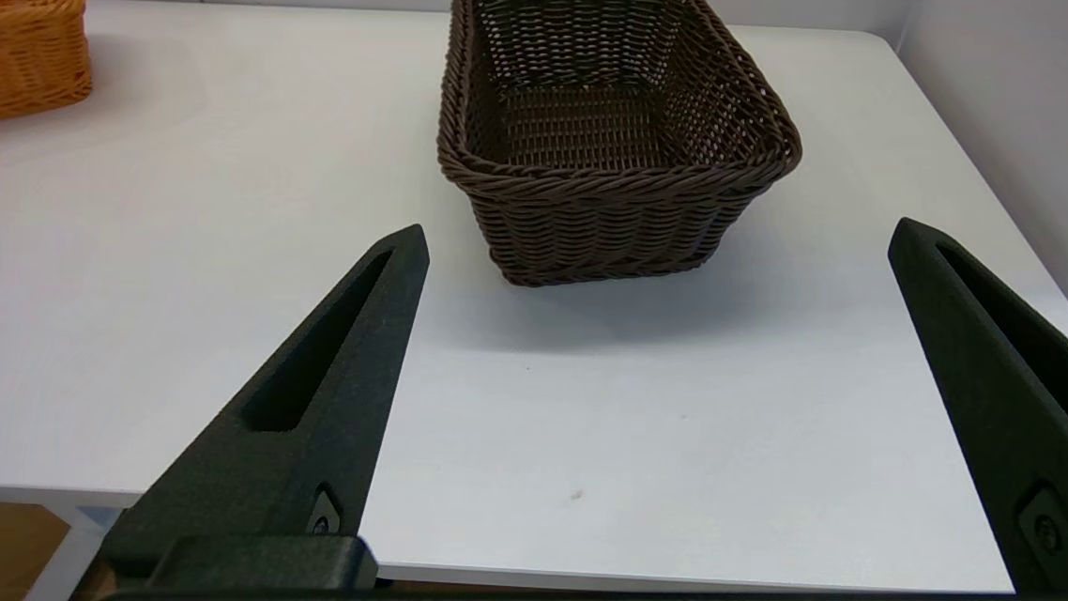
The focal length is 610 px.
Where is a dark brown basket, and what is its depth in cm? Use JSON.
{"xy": [619, 132], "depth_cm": 50.5}
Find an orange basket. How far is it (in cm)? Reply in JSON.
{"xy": [43, 43], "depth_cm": 49.5}
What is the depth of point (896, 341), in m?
0.346
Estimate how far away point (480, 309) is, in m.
0.360
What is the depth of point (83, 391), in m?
0.313
